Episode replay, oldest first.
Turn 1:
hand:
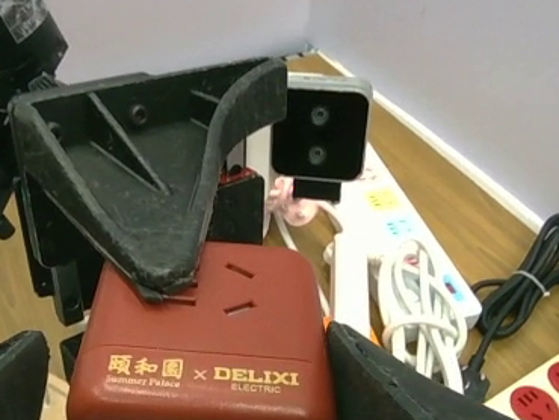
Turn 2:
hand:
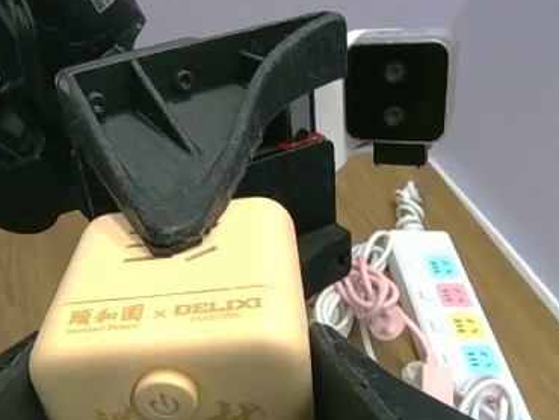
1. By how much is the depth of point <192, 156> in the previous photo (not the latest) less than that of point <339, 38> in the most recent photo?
35mm
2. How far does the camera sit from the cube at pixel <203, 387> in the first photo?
114mm
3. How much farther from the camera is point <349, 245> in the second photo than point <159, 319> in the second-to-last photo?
131mm
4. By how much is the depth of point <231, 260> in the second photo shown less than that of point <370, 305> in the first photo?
413mm
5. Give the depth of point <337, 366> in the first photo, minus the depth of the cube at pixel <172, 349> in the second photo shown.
21mm
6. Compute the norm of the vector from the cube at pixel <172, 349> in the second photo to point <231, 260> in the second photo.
28mm
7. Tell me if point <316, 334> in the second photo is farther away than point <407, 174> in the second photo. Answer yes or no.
no
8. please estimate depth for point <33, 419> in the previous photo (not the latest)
131mm
